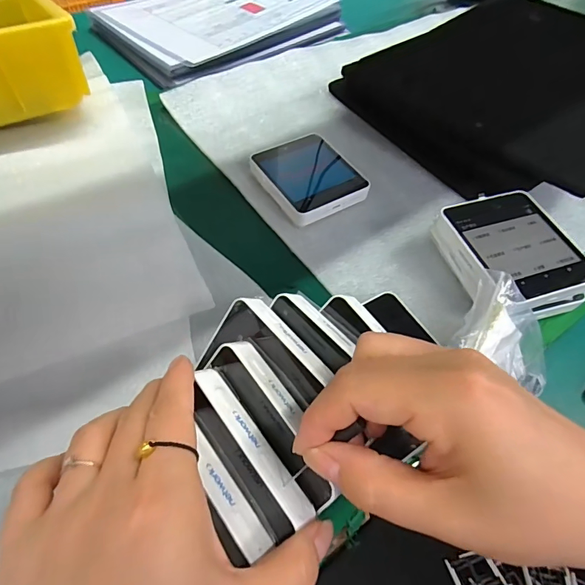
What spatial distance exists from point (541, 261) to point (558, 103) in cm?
18.4

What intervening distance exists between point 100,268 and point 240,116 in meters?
0.25

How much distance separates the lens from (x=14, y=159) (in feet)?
1.23

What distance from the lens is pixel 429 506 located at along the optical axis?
0.15m

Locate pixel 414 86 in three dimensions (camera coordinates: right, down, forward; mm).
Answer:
(122, -207, 418)

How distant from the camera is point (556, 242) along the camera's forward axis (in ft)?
1.04

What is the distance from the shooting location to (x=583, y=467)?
14.7 cm

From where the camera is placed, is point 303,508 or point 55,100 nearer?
point 303,508

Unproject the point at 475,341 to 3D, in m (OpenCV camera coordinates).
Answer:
(0.108, 0.029, 0.246)

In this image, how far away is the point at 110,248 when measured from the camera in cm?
33.5

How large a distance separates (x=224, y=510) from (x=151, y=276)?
7.77 inches

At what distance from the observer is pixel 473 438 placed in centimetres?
14.1

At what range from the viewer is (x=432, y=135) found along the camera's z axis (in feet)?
1.38

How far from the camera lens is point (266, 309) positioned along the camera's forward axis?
252 mm

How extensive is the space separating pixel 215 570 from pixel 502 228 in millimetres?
297

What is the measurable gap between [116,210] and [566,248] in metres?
0.36

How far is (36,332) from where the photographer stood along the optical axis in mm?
292

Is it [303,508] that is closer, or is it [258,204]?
[303,508]

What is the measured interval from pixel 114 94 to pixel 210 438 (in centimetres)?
41.2

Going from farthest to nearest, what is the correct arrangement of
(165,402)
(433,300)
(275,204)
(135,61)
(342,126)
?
(135,61)
(342,126)
(275,204)
(433,300)
(165,402)

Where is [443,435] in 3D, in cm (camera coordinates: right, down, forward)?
(5.2, 4.9, 14.4)

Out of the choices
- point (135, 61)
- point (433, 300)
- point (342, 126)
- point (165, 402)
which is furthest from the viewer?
point (135, 61)

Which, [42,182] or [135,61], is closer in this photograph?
[42,182]
